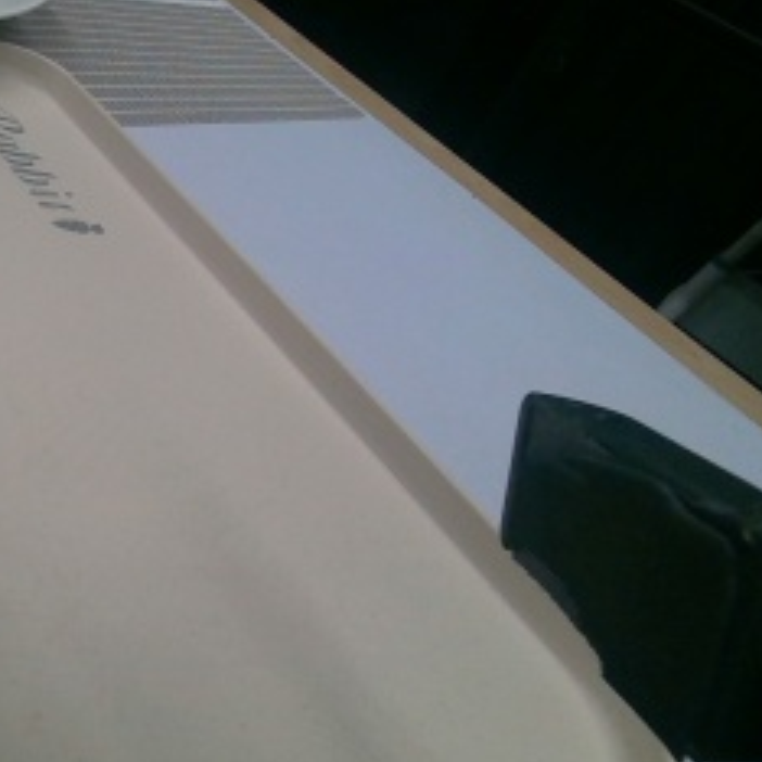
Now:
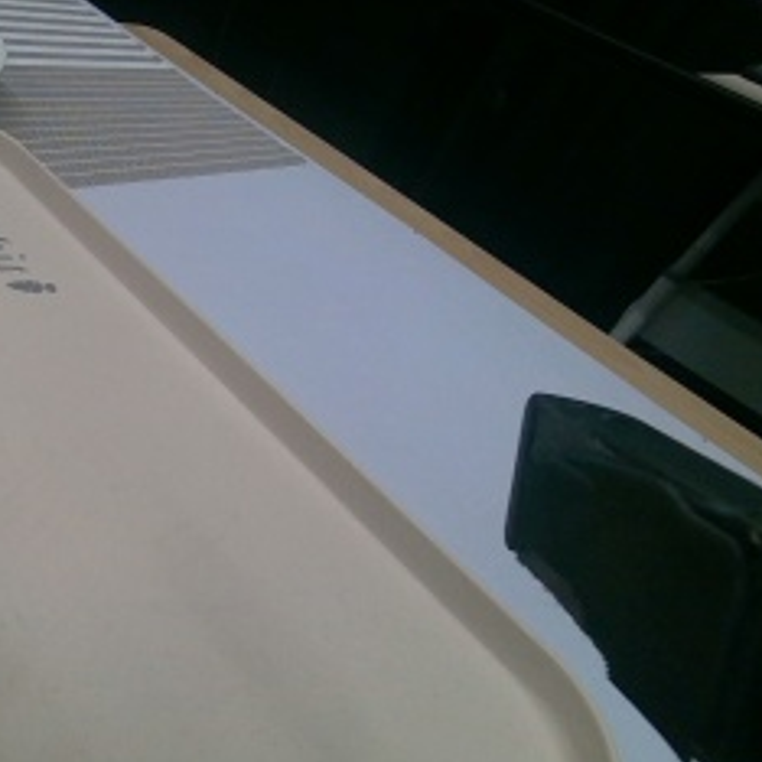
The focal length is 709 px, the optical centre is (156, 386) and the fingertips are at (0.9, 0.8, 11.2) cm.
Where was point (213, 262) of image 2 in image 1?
[265, 213]
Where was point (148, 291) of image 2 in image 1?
[198, 238]
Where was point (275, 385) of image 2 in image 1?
[327, 345]
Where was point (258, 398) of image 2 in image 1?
[309, 357]
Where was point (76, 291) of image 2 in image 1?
[123, 233]
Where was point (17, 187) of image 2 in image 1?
[64, 119]
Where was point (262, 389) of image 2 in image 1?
[313, 347]
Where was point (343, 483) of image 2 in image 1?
[393, 451]
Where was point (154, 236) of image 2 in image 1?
[205, 181]
